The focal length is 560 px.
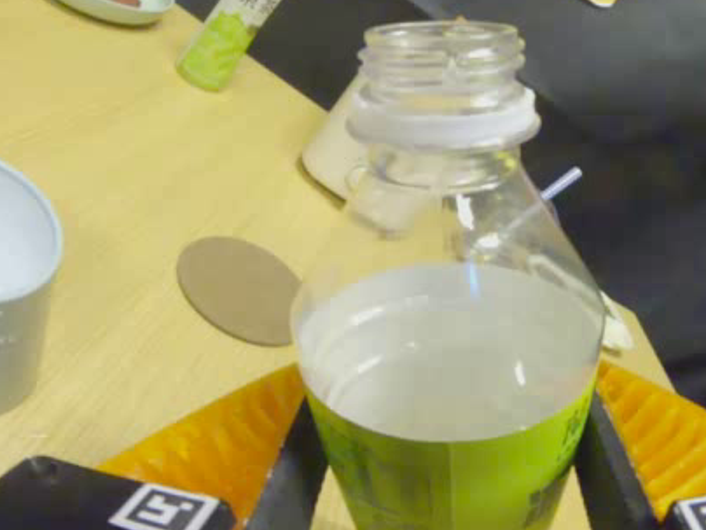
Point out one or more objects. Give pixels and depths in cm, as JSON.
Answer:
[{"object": "bottle", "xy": [448, 320], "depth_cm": 9.5}, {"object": "coaster", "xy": [240, 289], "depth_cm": 37.0}]

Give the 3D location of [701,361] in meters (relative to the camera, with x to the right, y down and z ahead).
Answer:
(0.609, 0.238, 0.875)

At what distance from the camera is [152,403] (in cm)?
26.3

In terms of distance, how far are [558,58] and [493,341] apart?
70.9 centimetres

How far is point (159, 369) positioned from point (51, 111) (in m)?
0.247

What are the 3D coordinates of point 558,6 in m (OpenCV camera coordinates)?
(0.269, -0.391, 0.639)

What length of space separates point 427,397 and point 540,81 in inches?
27.89

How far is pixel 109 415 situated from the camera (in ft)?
0.791

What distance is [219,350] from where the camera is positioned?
319 millimetres

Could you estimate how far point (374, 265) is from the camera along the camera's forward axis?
99 mm

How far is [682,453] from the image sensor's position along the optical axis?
3.53 inches

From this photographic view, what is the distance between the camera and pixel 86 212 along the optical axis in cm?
33.4

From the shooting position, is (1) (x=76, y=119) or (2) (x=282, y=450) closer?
(2) (x=282, y=450)

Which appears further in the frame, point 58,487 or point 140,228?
point 140,228

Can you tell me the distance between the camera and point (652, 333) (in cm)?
86.0

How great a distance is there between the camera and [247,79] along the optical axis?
656 mm

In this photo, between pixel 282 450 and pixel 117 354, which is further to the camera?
pixel 117 354

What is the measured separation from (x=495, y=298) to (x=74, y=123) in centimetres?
40.0
